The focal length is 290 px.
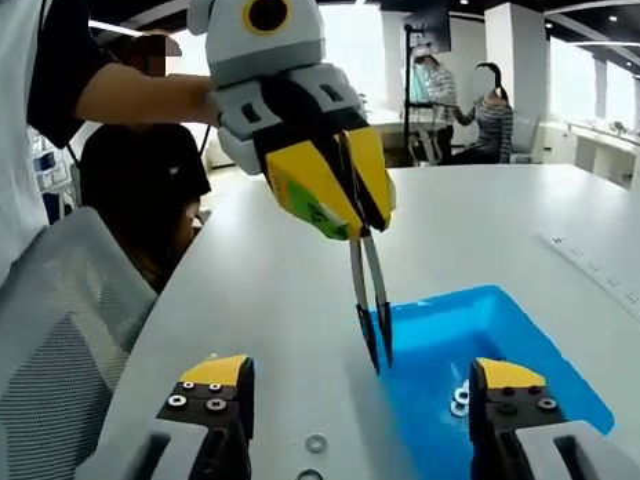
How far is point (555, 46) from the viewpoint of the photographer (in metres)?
2.740

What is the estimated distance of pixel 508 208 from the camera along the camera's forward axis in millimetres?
476

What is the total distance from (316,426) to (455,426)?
0.101 metres

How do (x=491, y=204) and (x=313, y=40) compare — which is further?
(x=491, y=204)

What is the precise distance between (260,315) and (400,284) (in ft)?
0.535

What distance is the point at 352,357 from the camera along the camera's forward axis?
9.56 inches

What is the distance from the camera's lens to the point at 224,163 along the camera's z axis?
4358 mm

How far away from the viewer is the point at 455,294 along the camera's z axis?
22.1 centimetres

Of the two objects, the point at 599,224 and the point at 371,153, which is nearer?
the point at 371,153

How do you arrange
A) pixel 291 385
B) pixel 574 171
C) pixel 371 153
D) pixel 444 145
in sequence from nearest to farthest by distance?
pixel 371 153 < pixel 291 385 < pixel 574 171 < pixel 444 145

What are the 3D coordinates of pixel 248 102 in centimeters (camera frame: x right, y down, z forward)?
(-4.2, -7.5, 14.7)

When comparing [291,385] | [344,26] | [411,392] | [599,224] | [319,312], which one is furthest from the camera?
[344,26]

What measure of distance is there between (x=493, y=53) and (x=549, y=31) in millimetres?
1349

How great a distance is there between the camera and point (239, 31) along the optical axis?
131 mm

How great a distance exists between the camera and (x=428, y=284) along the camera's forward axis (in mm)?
318

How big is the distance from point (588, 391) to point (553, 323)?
0.137m

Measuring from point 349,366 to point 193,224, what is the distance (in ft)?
2.968

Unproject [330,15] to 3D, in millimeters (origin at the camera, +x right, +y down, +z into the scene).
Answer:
(13, -3155, 3242)

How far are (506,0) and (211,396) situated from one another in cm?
470.5

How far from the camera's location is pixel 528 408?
0.055 meters

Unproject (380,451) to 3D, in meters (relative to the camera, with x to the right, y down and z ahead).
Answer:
(0.035, 0.146, 0.159)

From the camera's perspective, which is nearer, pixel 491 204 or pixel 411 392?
pixel 411 392

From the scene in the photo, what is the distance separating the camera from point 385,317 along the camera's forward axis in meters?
0.132
